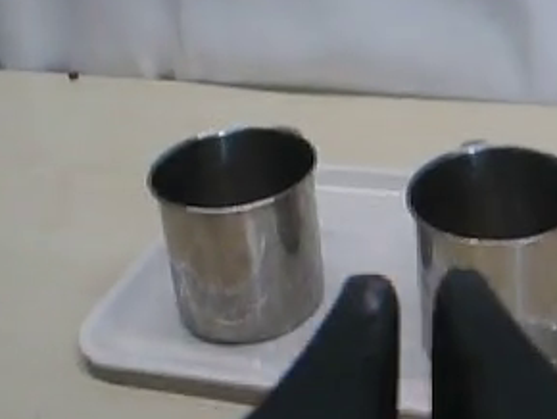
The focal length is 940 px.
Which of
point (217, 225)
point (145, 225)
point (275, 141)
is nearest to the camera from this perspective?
point (217, 225)

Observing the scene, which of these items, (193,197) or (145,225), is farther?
(145,225)

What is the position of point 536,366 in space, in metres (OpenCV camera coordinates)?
(0.025, 0.015, 0.090)

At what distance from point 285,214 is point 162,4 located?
361 millimetres

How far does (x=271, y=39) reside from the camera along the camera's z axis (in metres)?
0.752

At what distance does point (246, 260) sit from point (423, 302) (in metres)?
0.090

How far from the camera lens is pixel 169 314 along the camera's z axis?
53.3 centimetres

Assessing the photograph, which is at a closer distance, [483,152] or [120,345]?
[483,152]

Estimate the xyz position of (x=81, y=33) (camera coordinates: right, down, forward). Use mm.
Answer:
(-167, -151, 824)

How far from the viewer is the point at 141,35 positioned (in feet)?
2.628

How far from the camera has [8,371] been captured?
1.682 feet

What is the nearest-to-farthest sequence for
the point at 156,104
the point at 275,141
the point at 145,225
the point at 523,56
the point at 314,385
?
the point at 314,385 → the point at 275,141 → the point at 145,225 → the point at 523,56 → the point at 156,104

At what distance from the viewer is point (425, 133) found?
26.73 inches

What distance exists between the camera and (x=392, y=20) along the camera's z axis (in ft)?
2.299

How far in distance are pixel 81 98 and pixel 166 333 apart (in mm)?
349

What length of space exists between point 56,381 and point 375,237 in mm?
193

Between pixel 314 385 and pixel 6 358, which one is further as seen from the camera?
pixel 6 358

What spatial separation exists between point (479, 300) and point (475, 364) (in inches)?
0.65

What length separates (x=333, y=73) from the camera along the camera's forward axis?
75.0 cm

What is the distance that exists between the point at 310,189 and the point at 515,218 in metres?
0.107

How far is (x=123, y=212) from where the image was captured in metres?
0.636

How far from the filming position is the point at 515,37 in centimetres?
67.0

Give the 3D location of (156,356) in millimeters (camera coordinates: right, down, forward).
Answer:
(-61, 74, 502)
